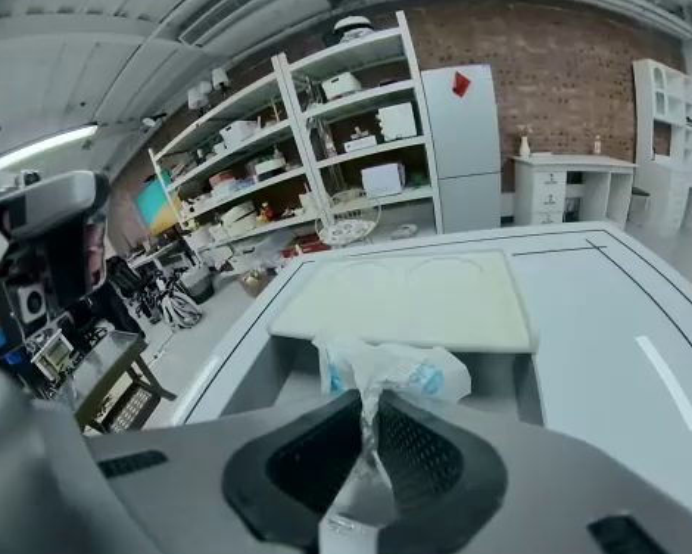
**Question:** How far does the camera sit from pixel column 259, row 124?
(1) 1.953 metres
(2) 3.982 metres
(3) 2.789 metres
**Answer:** (1)

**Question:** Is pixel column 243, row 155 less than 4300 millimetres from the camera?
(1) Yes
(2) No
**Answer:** (1)

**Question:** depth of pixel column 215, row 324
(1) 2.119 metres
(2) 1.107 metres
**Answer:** (1)

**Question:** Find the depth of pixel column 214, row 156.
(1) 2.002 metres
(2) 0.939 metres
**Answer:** (1)

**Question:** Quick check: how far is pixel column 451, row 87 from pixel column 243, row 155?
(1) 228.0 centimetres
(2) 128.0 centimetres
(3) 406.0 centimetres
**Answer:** (1)

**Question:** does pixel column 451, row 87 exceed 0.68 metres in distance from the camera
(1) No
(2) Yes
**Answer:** (2)

